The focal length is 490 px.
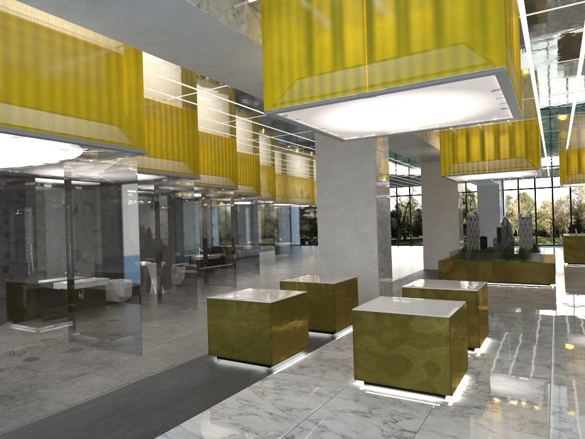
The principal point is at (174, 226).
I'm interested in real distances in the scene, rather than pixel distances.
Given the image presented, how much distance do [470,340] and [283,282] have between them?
12.4 feet

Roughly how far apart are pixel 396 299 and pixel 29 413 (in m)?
5.92

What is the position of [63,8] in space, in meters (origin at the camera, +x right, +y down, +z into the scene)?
(-1.45, -2.88, 6.42)

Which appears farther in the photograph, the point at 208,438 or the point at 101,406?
the point at 101,406

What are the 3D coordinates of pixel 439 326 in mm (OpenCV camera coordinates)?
(3559, 1333, 6556)

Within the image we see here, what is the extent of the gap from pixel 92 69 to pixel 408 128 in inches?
230

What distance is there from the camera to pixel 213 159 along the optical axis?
17988 millimetres

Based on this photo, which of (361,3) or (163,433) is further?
(361,3)

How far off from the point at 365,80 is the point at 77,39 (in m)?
4.59

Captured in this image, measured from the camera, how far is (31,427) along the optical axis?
607 centimetres

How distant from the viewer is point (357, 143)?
13105 mm

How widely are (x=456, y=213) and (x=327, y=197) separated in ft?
45.4

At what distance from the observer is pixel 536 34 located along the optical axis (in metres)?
9.21

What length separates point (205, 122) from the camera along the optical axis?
16129 millimetres

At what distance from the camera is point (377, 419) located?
6031mm

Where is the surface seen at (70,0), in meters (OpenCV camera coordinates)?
(-1.31, -2.88, 6.21)

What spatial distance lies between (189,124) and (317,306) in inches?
255

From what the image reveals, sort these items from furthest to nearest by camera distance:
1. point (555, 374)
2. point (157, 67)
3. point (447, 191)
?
point (447, 191), point (157, 67), point (555, 374)

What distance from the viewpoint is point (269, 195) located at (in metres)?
28.3

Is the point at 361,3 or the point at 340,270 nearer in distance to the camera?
the point at 361,3

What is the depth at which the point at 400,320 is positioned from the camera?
6852 millimetres

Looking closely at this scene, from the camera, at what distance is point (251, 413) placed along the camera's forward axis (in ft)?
20.7

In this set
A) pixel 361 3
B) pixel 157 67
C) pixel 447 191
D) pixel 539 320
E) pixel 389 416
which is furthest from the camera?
pixel 447 191
